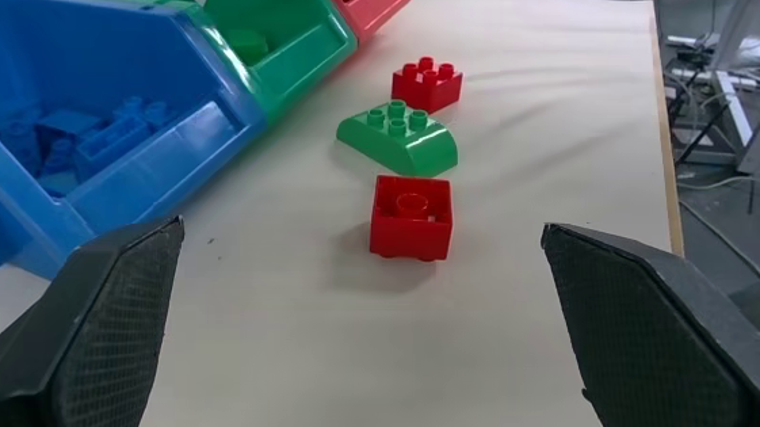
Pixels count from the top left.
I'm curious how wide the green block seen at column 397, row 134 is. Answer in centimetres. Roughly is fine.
about 3 centimetres

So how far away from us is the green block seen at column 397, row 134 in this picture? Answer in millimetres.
about 271 millimetres

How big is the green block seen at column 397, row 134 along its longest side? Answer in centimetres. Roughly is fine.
about 6 centimetres

